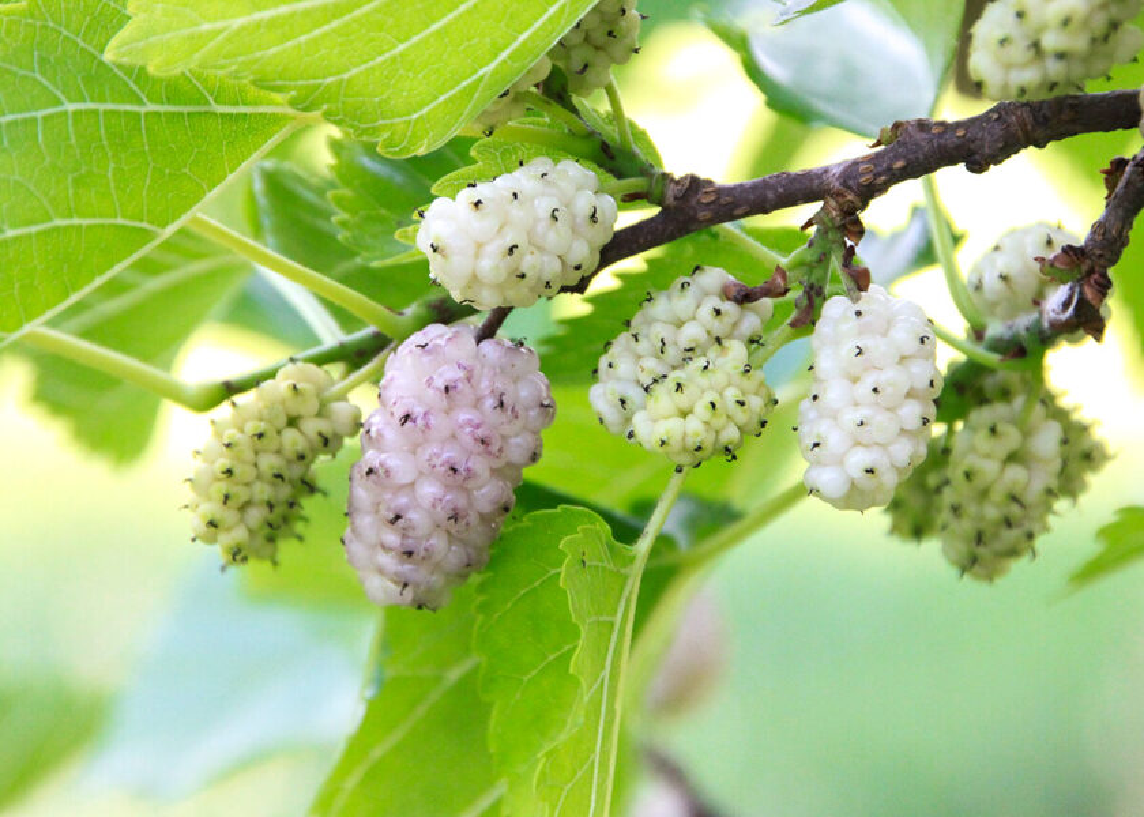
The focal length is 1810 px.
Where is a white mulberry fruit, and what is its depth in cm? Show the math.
Position in the image: (443, 460)
Edge pixels: (388, 602), (489, 341)
Span in pixels = √((489 - 388)² + (602 - 341)²) = 280 px
Actual span ≈ 2.4 cm
Distance = focal length × actual span / span in pixels = 1810 × 2.4 / 280 = 15.5 cm
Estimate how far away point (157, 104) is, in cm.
14.5
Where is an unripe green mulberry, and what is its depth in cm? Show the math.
Position in the image: (266, 462)
Edge pixels: (215, 543), (323, 371)
Span in pixels = √((323 - 215)² + (543 - 371)²) = 203 px
Actual span ≈ 1.8 cm
Distance = focal length × actual span / span in pixels = 1810 × 1.8 / 203 = 16.0 cm
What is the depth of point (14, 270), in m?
0.142
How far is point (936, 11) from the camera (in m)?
0.192
